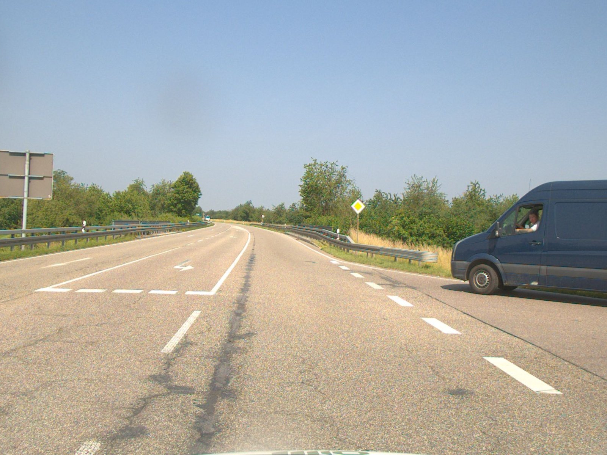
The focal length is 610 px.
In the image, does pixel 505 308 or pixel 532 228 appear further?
pixel 532 228

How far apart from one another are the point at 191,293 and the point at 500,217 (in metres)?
7.28

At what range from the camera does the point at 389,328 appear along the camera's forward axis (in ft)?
28.3

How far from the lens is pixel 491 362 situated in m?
6.74

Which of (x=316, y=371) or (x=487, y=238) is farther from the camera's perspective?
(x=487, y=238)

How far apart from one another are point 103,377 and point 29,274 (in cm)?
1009

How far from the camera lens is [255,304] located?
410 inches

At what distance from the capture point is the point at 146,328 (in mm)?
8057

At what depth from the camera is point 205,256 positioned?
21721 millimetres

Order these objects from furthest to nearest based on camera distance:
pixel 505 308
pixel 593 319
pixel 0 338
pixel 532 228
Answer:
pixel 532 228, pixel 505 308, pixel 593 319, pixel 0 338

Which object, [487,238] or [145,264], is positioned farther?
[145,264]

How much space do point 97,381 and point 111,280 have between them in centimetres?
836

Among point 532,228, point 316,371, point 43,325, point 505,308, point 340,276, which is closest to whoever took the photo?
point 316,371

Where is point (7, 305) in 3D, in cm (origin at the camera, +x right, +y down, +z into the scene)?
(-465, 117, 950)

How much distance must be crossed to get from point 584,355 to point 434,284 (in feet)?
24.4

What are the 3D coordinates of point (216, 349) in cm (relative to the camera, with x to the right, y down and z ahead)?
(-100, 133, 698)

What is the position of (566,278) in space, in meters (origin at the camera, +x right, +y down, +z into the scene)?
(5.72, 1.06, 13.47)

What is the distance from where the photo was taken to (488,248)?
14408 mm

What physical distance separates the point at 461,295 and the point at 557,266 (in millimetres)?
2459

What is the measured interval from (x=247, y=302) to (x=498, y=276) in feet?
21.5

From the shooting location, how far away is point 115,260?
62.9ft

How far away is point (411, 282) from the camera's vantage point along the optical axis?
15.1 meters

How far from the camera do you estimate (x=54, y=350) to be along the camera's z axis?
6624 millimetres
